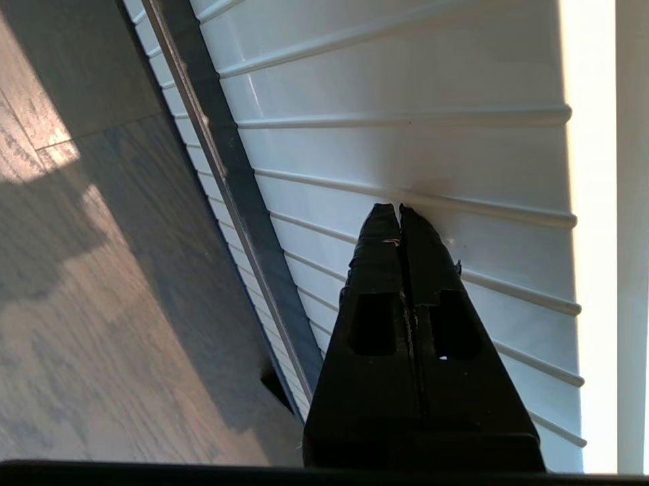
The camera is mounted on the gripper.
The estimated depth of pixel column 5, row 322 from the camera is 15.5 in.
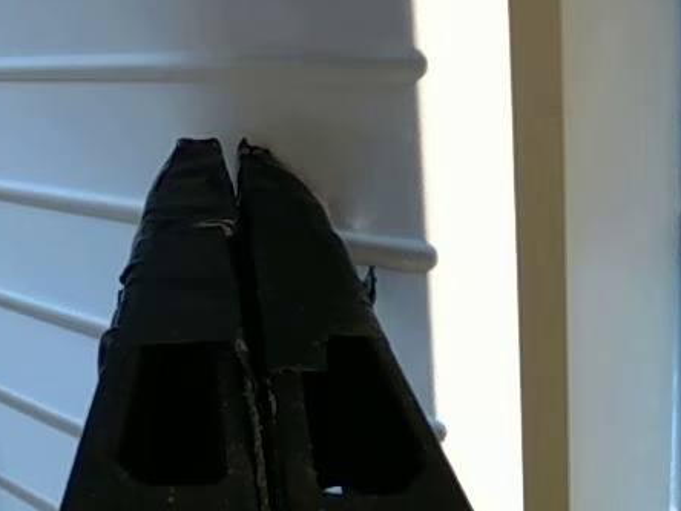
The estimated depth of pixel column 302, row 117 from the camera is 5.2 in.
